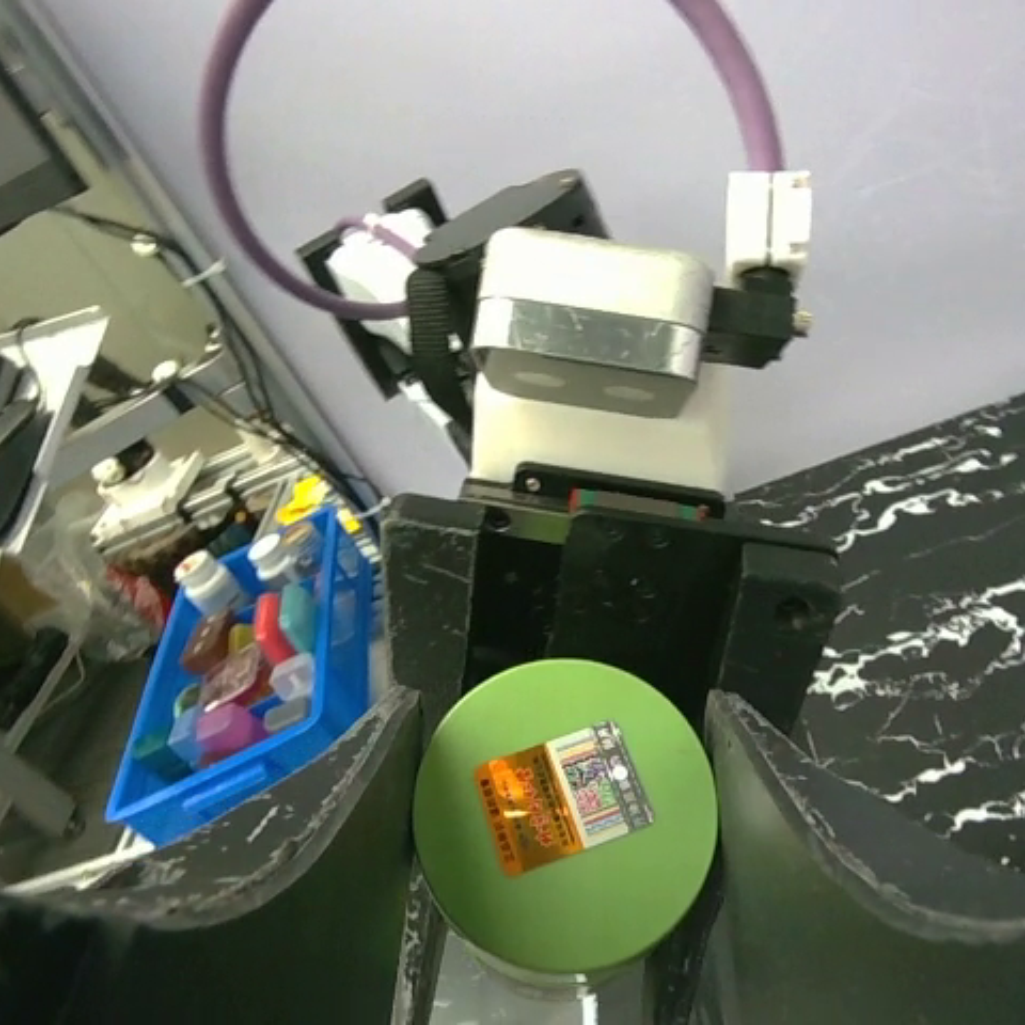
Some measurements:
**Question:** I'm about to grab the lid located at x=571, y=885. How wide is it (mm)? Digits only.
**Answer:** 47

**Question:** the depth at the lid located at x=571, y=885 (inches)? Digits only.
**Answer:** 5.0

